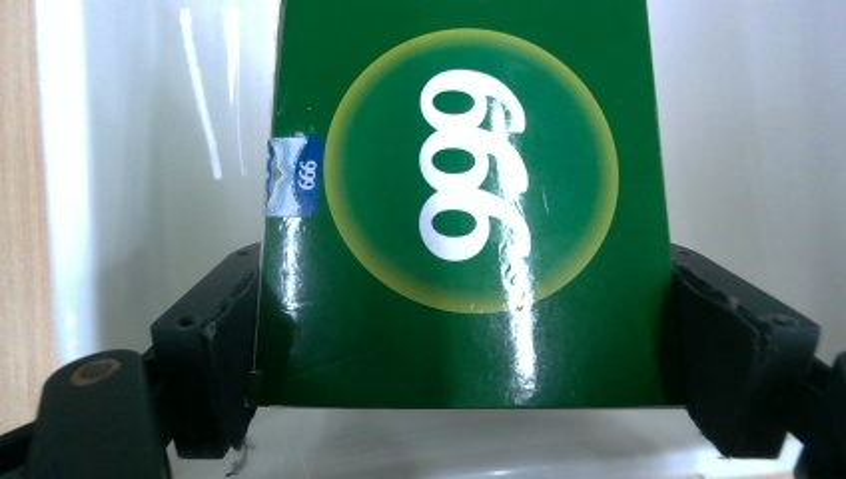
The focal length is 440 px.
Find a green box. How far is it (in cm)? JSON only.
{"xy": [467, 270], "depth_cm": 8.1}
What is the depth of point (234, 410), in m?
0.074
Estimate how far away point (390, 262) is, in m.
0.081
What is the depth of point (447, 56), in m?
0.086
